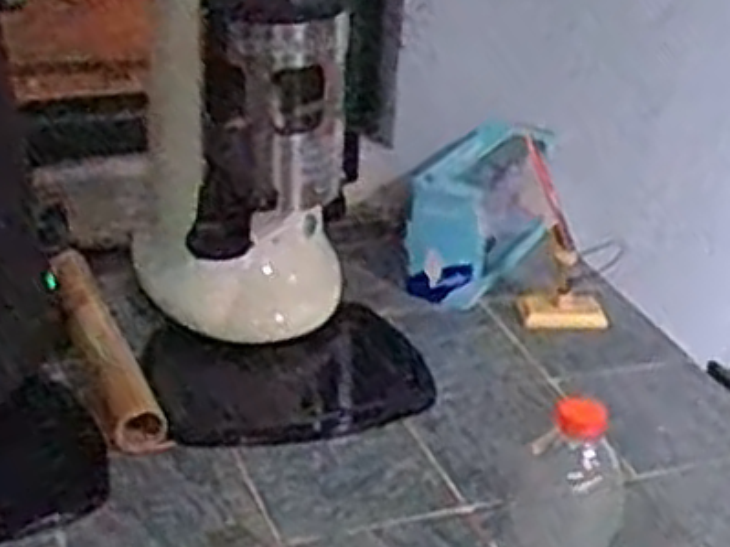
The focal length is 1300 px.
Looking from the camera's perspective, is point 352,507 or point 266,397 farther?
point 266,397

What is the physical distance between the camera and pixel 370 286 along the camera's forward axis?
1368mm

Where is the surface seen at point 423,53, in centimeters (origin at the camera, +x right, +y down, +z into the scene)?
(6.8, -25.5, 150.8)

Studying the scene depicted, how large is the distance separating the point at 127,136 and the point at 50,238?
21.6cm

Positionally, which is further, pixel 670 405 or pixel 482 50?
pixel 482 50

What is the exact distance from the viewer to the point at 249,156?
1097 millimetres

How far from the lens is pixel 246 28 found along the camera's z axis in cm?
102.9

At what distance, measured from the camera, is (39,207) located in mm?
1229

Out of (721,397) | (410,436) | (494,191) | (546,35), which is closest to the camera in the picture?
(410,436)

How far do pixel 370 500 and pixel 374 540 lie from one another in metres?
0.06

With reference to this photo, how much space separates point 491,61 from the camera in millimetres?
1537

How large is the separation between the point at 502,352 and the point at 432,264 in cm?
11.4

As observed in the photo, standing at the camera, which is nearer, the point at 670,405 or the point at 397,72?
the point at 670,405

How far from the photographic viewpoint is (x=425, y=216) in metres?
1.31

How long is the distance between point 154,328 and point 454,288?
0.31 m

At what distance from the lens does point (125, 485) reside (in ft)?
3.32

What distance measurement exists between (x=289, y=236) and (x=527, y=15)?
46.6 cm

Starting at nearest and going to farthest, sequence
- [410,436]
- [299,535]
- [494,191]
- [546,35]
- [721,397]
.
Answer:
1. [299,535]
2. [410,436]
3. [721,397]
4. [494,191]
5. [546,35]

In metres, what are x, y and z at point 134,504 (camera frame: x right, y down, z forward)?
(-0.176, 0.176, 0.991)

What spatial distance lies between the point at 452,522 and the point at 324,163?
0.33 m

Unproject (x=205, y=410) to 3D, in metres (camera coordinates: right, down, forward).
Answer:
(-0.152, 0.131, 1.237)

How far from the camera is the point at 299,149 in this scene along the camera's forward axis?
3.603 ft

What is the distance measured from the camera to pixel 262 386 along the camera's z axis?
124.1 cm
